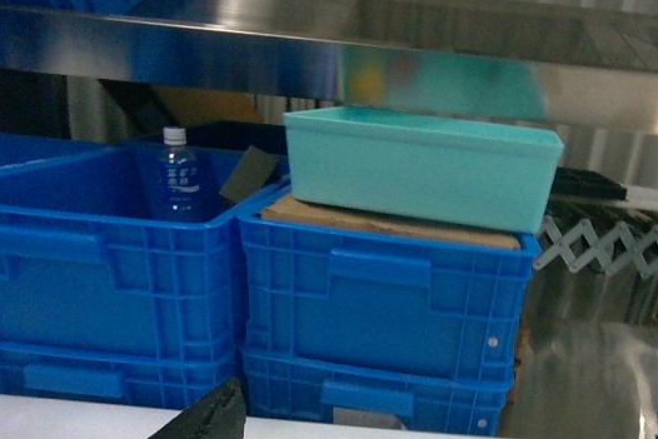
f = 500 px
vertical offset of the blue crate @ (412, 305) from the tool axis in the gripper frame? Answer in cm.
21.8 cm down
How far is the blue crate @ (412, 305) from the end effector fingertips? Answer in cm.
Approximately 43.5 cm
